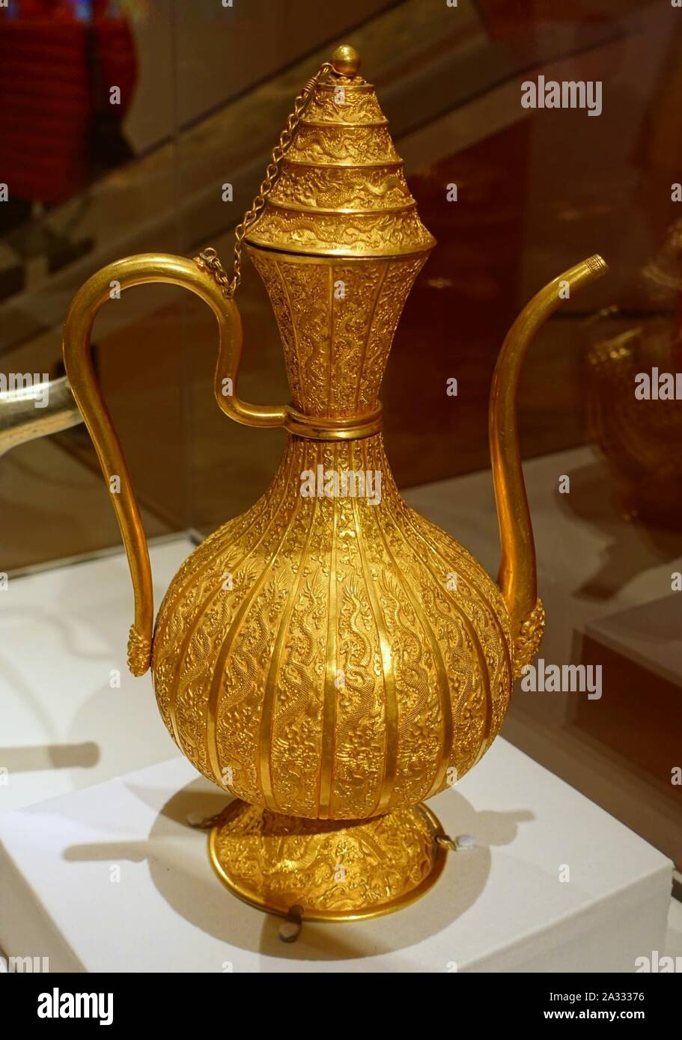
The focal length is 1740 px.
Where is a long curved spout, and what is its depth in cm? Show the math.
Pixel: (510, 461)
Endpoints: (516, 673), (545, 286)
Span in the image = sqrt((545 - 516)^2 + (673 - 286)^2) = 388 px
Physical span: about 13.5 cm
Depth = focal length * physical span / span in the image = 1740 * 13.5 / 388 = 60.5 cm
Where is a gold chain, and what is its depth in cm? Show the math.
Pixel: (263, 191)
Endpoints: (218, 282), (324, 61)
Span in the image = sqrt((324 - 218)^2 + (282 - 61)^2) = 245 px
Physical span: about 8.0 cm
Depth = focal length * physical span / span in the image = 1740 * 8.0 / 245 = 56.8 cm
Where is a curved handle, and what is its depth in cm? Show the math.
Pixel: (101, 412)
Endpoints: (135, 674), (154, 253)
Span in the image = sqrt((154 - 135)^2 + (674 - 253)^2) = 421 px
Physical span: about 14.1 cm
Depth = focal length * physical span / span in the image = 1740 * 14.1 / 421 = 58.3 cm
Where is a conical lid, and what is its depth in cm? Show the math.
Pixel: (341, 179)
Endpoints: (340, 254), (346, 46)
Span in the image = sqrt((346 - 340)^2 + (254 - 46)^2) = 208 px
Physical span: about 6.5 cm
Depth = focal length * physical span / span in the image = 1740 * 6.5 / 208 = 54.4 cm
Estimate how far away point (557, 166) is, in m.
0.722
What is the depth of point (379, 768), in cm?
57.5
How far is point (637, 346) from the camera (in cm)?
69.7
